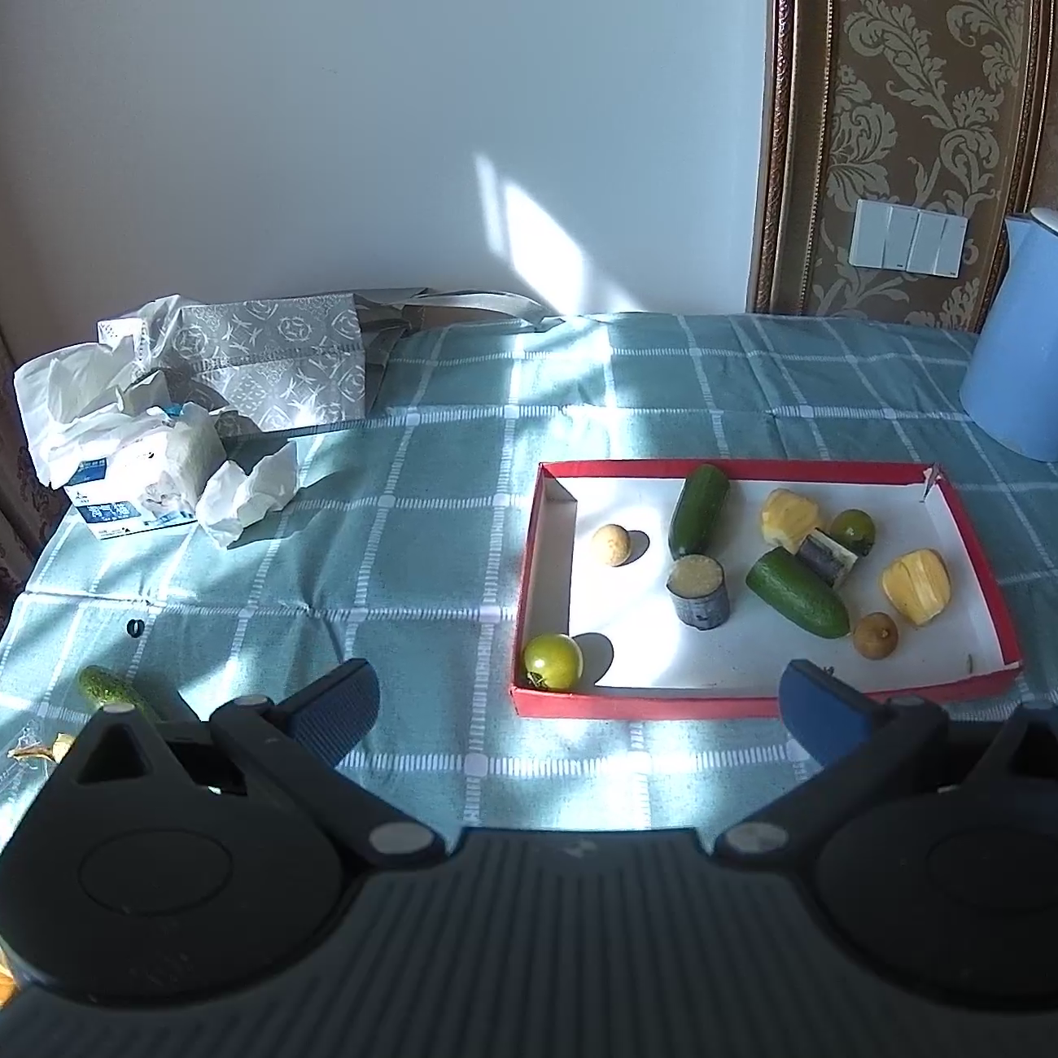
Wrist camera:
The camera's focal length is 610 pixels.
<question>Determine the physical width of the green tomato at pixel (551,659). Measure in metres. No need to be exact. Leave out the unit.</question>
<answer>0.03</answer>
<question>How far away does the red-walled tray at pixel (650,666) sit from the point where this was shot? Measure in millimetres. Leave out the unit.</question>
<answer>350</answer>
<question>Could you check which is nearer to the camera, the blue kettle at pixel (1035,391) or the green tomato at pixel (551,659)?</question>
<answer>green tomato</answer>
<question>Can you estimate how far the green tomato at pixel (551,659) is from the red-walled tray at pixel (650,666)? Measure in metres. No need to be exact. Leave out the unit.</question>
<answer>0.07</answer>
